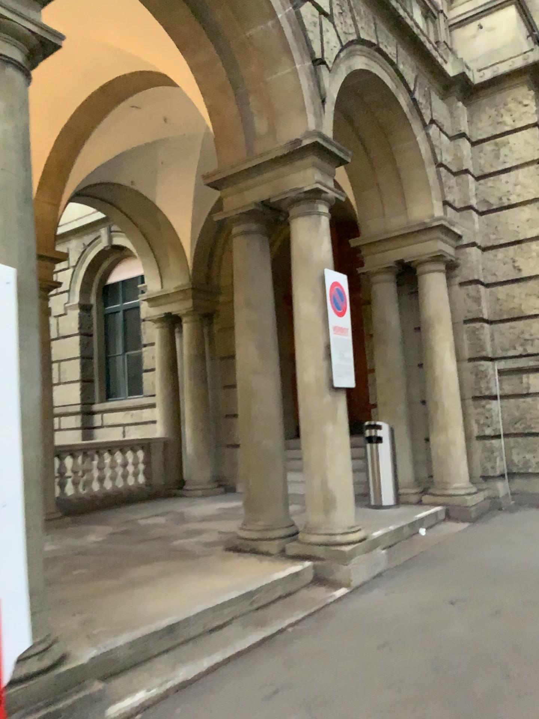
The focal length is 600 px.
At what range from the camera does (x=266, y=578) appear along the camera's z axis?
4.27 m

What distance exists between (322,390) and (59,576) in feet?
8.04

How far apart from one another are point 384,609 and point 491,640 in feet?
2.50

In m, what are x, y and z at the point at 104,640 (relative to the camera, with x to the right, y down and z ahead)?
(-0.87, 1.52, 3.14)

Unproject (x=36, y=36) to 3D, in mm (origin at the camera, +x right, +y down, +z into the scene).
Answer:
(-1143, -1553, 2945)

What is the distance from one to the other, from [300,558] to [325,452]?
2.88ft

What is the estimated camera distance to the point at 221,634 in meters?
3.65

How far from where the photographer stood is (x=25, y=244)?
2797 millimetres

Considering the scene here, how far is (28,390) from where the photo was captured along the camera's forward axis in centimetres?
274

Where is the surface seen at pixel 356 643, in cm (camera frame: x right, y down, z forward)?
(52, 173, 354)

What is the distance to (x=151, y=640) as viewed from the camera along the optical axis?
3332 millimetres

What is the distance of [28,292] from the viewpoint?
110 inches

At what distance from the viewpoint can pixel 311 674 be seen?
3180mm

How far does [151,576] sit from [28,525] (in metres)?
1.93

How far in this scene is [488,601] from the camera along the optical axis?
4121 millimetres

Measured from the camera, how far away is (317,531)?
4895 mm
